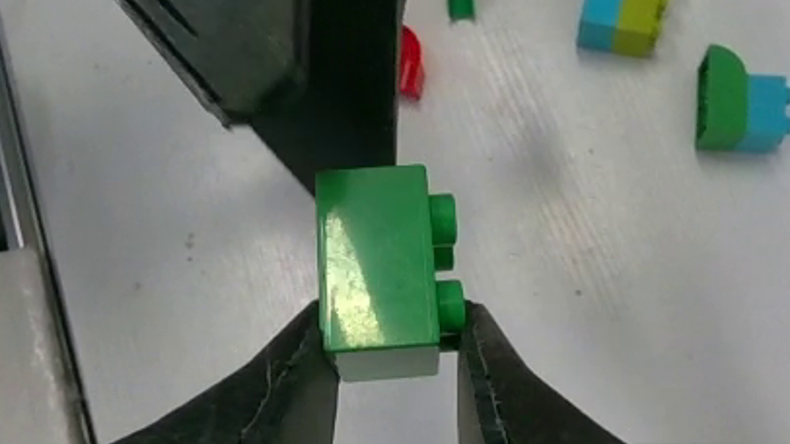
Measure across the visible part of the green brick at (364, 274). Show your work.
Actual span ≈ 1.9 cm
Endpoints: (319, 277), (434, 270)
Span in the image = √((434 − 319)² + (277 − 270)²) = 115 px
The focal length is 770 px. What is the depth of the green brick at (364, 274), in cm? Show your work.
Distance = focal length × actual span ÷ span in the image = 770 × 1.9 ÷ 115 = 12.7 cm
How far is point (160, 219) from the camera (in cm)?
45.0
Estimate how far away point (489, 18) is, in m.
0.446
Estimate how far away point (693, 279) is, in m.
0.399
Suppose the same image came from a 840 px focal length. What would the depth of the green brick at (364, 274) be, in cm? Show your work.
Distance = focal length × actual span ÷ span in the image = 840 × 1.9 ÷ 115 = 13.9 cm
